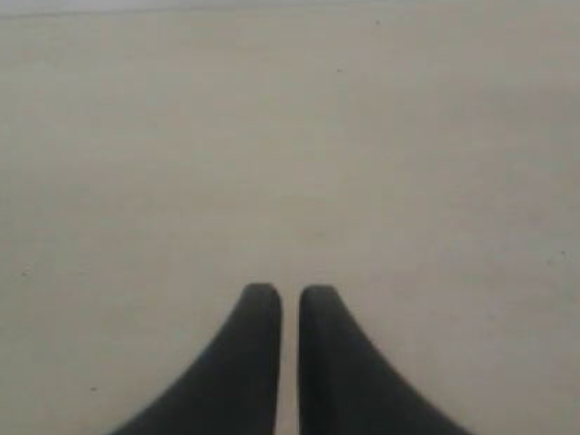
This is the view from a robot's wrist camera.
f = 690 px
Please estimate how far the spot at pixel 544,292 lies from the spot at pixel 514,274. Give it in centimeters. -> 1.7 cm.
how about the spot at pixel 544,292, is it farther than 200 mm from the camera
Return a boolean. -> True
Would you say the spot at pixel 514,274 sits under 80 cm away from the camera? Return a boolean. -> True
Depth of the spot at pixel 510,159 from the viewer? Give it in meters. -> 0.430 m.
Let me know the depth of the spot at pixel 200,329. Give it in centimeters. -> 34.4 cm.
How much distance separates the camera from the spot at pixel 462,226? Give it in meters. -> 0.386 m.
